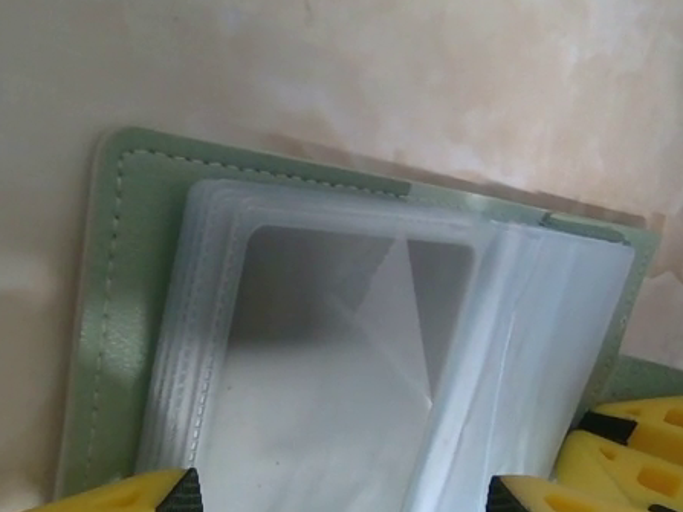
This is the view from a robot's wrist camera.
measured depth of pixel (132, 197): 8.9cm.
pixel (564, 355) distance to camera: 16.1cm.
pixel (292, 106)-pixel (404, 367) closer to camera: Pixel (292, 106).
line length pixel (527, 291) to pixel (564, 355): 3.3cm.
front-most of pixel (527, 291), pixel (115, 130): Pixel (115, 130).
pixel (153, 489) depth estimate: 8.1cm.
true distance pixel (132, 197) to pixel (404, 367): 6.3cm.
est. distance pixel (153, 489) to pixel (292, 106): 6.3cm.
